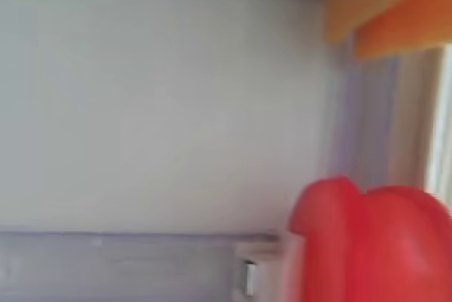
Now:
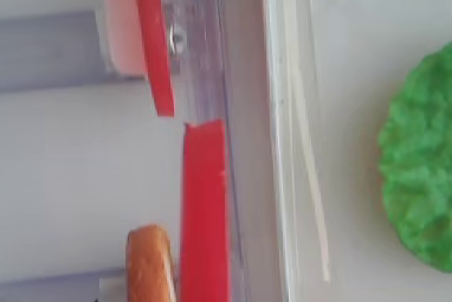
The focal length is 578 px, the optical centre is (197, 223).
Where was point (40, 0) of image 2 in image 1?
[171, 217]
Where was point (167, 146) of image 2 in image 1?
out of view
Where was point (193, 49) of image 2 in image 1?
hidden
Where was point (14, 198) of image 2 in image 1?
out of view
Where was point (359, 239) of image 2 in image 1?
out of view
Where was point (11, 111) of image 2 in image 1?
out of view
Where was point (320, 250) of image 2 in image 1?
out of view
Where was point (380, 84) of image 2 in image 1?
out of view
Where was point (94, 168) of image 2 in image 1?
out of view
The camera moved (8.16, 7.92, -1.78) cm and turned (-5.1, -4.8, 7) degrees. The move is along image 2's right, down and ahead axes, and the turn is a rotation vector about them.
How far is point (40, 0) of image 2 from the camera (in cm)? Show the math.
Match in image 1: (171, 217)
Lens distortion: small
Without the rotation = (171, 217) rotated by (5.1, 4.8, -7) degrees = (216, 166)
Shift in x = 216 - 40 = 176 px
Pixels from centre = 216 - 197 = 19 px
Depth = (focal length * move right - pixels from centre * move ahead) / shift = (578 * 8.16 - 19 * (-1.78)) / 176 = (4716.48 - (-33.82)) / 176 = 4750.3 / 176 = 27.0 cm
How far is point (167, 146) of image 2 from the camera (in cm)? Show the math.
Match in image 1: out of view, so can't triangulate
Estimated depth ~ 28.8 cm
